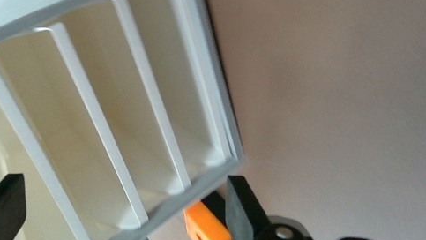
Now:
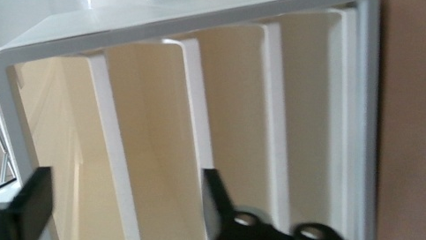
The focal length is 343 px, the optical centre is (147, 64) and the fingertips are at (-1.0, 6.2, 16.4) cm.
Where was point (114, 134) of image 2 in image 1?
[20, 122]
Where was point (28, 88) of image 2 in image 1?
out of view
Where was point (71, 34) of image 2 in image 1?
out of view
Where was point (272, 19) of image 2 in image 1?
out of view
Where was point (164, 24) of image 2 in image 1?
[31, 16]
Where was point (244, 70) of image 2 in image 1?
[112, 36]
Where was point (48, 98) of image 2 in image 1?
out of view
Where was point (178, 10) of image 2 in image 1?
[43, 0]
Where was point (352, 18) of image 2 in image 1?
out of view
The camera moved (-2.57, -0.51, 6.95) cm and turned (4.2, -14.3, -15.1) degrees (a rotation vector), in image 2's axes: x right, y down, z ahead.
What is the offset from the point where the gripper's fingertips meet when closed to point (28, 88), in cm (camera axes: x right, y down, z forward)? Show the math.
Match in image 1: out of view, so can't triangulate
Depth by eye ≈ 27.1 cm
Right of the camera = (x - centre x) × depth / focal length = (28 - 147) × 27.1 / 343 = -9.4 cm
Down from the camera = (y - centre y) × depth / focal length = (88 - 64) × 27.1 / 343 = 1.9 cm
From the fingertips = (right, down, depth) - fingertips = (-9.4, 1.9, 27.1) - (-1.0, 6.2, 16.4) = (-8.4, -4.3, 10.7) cm
If I closed now, would that point be between the fingertips? no
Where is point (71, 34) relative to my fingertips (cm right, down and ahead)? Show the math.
Match in image 1: out of view, so can't triangulate
Depth by eye ≈ 22.5 cm
Right of the camera = (x - centre x) × depth / focal length = (71 - 147) × 22.5 / 343 = -5.0 cm
Down from the camera = (y - centre y) × depth / focal length = (34 - 64) × 22.5 / 343 = -2.0 cm
From the fingertips = (right, down, depth) - fingertips = (-5.0, -2.0, 22.5) - (-1.0, 6.2, 16.4) = (-4.0, -8.2, 6.1) cm
If I closed now, would that point be between the fingertips? no
